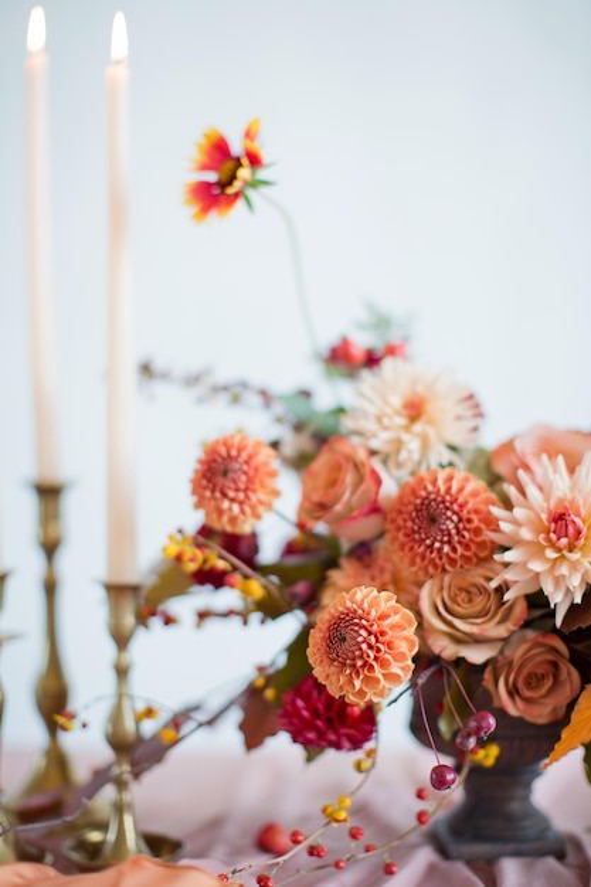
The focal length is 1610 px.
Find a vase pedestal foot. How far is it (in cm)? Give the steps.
Position in the image: (496, 846)
Opposite edges: (437, 842), (564, 848)
Apparent size = √((564 − 437)² + (848 − 842)²) = 127 px
Actual size ≈ 9.1 cm
Depth = focal length × actual size / apparent size = 1610 × 9.1 / 127 = 115.4 cm
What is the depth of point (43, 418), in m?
1.289
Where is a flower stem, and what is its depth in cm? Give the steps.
Position in the image: (296, 271)
Opposite edges: (264, 190), (319, 357)
Apparent size = √((319 − 264)² + (357 − 190)²) = 176 px
Actual size ≈ 13.6 cm
Depth = focal length × actual size / apparent size = 1610 × 13.6 / 176 = 124.4 cm
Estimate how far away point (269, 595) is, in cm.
115.1
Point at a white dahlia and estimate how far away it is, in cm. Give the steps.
Position in the image: (413, 417)
Opposite edges: (353, 400), (476, 435)
Apparent size = √((476 − 353)² + (435 − 400)²) = 128 px
Actual size ≈ 9.3 cm
Depth = focal length × actual size / apparent size = 1610 × 9.3 / 128 = 117.0 cm
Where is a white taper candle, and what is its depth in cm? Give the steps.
Position in the image: (119, 315)
Opposite edges: (119, 13), (124, 578)
Apparent size = √((124 − 119)² + (578 − 13)²) = 565 px
Actual size ≈ 40.5 cm
Depth = focal length × actual size / apparent size = 1610 × 40.5 / 565 = 115.4 cm
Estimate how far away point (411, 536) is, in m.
1.077
